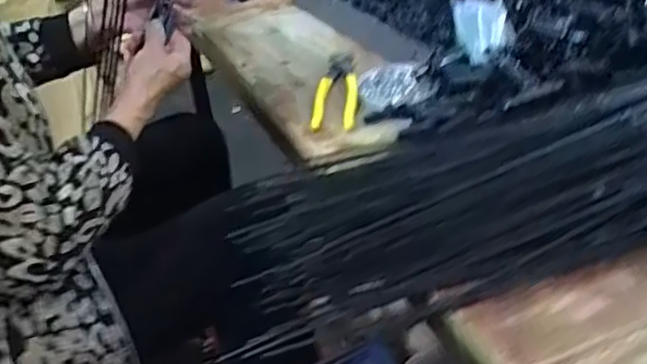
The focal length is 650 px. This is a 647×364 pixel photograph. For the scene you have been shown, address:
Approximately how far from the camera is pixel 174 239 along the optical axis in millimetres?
770

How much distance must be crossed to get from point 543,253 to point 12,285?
44.6 cm

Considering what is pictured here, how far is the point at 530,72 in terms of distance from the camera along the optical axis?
26.07 inches

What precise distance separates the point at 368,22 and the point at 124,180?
0.388m

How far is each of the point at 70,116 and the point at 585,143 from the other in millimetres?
754

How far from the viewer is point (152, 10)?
81.6cm

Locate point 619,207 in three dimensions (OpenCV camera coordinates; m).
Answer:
(0.221, 0.019, 0.483)

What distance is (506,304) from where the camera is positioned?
0.456 m

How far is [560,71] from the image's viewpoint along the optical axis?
0.656 meters

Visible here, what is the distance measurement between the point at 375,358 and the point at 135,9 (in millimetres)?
645

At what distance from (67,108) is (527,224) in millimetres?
734

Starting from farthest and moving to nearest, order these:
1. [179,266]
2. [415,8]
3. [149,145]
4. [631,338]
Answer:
[149,145]
[415,8]
[179,266]
[631,338]

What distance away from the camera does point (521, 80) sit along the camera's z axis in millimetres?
657

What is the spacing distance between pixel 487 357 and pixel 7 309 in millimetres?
445

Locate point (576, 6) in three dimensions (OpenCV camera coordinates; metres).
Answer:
(0.283, -0.196, 0.724)

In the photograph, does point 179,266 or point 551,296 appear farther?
point 179,266

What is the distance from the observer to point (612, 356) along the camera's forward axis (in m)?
0.416

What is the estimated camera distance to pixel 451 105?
0.656 metres

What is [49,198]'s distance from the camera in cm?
56.9

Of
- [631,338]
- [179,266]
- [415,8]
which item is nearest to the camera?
[631,338]

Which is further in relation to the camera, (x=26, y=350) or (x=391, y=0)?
(x=391, y=0)

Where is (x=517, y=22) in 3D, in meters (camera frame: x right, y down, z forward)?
(0.222, -0.183, 0.741)

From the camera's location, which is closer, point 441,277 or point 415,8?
point 441,277
